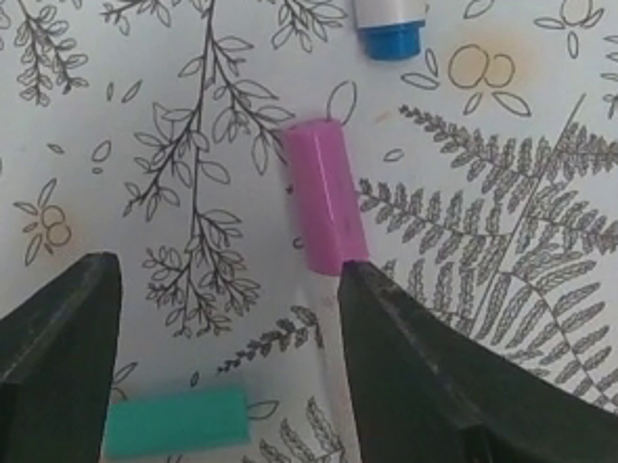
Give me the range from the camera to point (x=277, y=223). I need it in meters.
0.175 meters
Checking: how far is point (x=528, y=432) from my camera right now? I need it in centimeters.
7.6 centimeters
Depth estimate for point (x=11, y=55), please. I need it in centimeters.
16.2 centimeters
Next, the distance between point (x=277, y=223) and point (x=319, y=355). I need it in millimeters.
31 millimeters
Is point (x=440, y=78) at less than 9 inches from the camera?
Yes
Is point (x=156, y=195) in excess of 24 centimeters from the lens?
No
